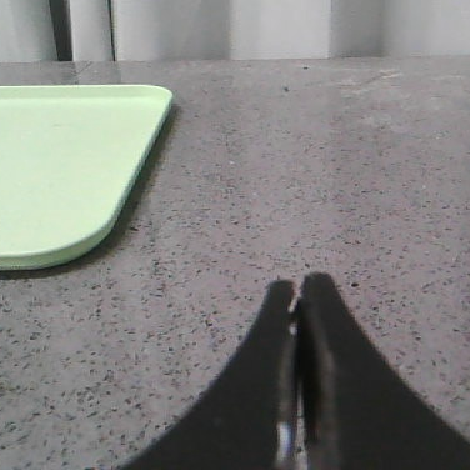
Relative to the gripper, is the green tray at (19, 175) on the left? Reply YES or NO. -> YES
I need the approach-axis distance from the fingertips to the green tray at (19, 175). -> about 0.260 m
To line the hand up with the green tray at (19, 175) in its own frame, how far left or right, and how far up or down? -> 0.179 m left, 0.077 m down
